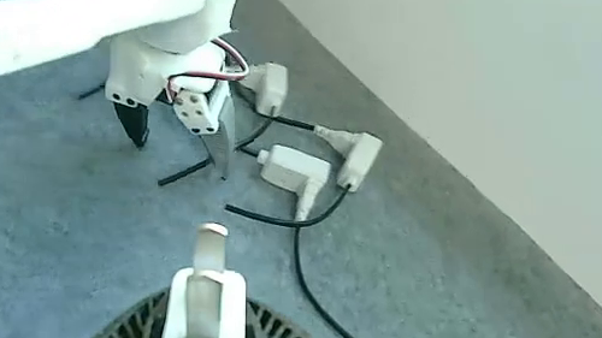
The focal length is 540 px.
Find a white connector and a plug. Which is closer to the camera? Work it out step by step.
White connector: pixel (204, 333), depth ≈ 10.5 cm
Plug: pixel (289, 169), depth ≈ 43.2 cm
Comparison: 10.5 < 43.2
Closer: white connector
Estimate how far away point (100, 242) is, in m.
0.367
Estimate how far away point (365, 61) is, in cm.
57.5
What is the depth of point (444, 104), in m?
0.526
